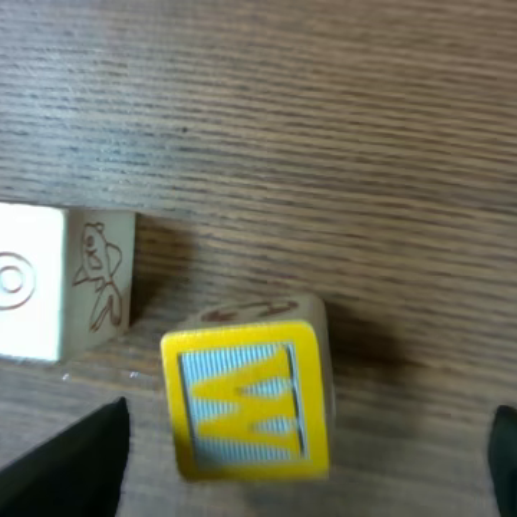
(1) A box must be placed so both the yellow cube at (247, 366) and the white cube at (28, 296) are to its right in the image. Which one should it sit just beside, the white cube at (28, 296) or the yellow cube at (247, 366)?
Solution: the white cube
(2) The yellow cube at (247, 366) is not as close as the white cube at (28, 296) to which side edge of the photo, right or left?
Solution: left
